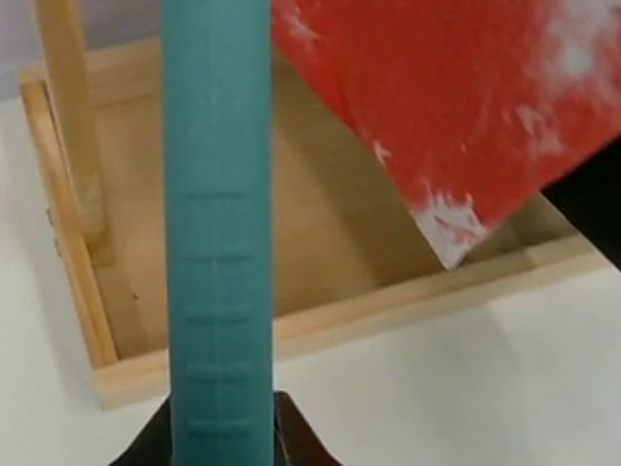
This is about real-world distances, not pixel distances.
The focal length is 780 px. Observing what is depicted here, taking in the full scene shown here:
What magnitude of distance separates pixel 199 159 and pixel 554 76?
25.5cm

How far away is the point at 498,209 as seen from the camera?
1.148 ft

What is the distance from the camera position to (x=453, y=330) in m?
0.544

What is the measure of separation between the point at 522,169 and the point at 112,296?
29.1 cm

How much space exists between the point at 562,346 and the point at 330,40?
0.914 feet

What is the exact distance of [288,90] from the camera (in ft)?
1.976

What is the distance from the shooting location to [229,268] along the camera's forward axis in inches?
2.95

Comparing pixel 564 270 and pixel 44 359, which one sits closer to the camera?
pixel 44 359

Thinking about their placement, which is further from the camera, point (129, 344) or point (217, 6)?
point (129, 344)

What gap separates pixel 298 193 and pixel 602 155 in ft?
0.724

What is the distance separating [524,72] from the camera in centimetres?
31.5

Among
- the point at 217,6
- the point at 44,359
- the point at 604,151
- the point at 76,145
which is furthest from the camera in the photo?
the point at 44,359

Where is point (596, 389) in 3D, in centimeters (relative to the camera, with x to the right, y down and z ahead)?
(19.4, 10.8, 54.2)

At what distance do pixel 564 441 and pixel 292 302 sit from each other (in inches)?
7.97

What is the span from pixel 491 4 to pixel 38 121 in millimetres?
311

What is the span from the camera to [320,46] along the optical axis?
0.422 metres

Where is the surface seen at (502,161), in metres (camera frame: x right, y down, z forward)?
(0.079, -0.029, 0.337)

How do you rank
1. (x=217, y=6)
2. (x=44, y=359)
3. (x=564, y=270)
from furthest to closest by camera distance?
1. (x=564, y=270)
2. (x=44, y=359)
3. (x=217, y=6)

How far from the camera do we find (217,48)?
0.240ft

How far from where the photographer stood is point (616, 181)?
0.404m

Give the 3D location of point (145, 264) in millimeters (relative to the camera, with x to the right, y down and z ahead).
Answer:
(-113, 22, 523)

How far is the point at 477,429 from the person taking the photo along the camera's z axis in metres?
0.516
